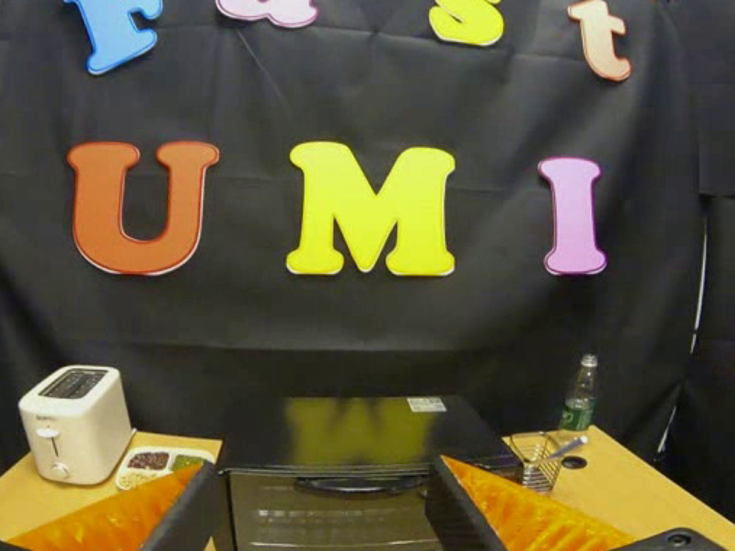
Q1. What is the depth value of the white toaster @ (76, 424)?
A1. Estimated at 505 mm.

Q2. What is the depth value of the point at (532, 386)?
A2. Estimated at 931 mm.

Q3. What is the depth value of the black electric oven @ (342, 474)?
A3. Estimated at 379 mm.

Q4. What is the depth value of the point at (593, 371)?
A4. Estimated at 693 mm.

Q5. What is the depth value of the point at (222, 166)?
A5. Estimated at 823 mm.

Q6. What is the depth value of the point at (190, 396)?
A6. Estimated at 823 mm.

